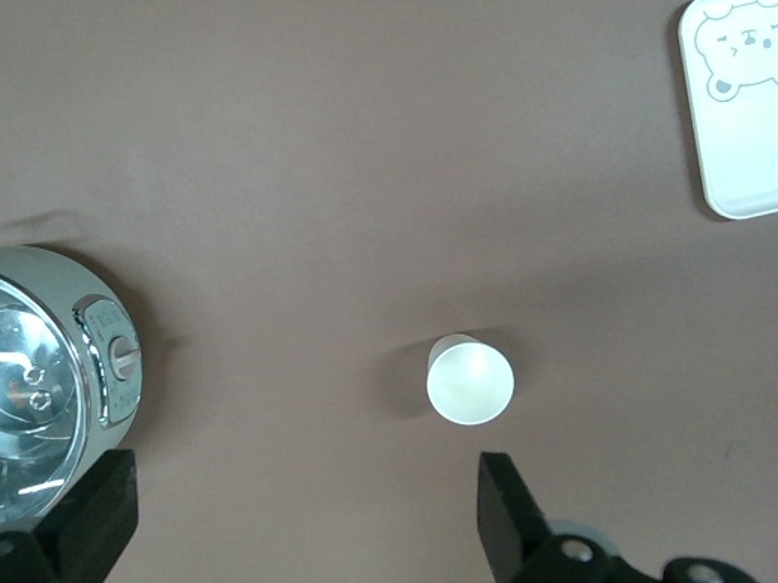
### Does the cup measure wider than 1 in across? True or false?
True.

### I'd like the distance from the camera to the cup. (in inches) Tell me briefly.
In this image, the depth of the cup is roughly 20.6 in.

